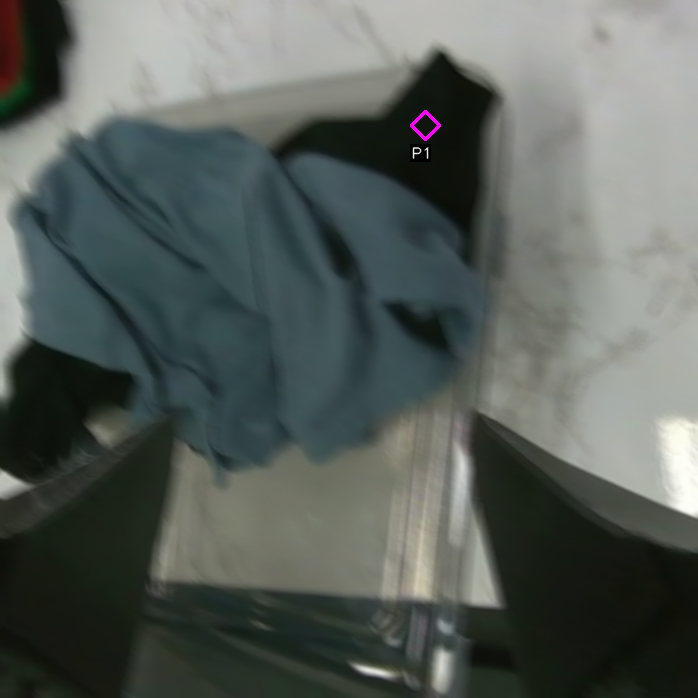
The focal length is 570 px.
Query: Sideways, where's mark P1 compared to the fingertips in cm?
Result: right by 5.3cm
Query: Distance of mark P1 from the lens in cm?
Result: 28.9cm
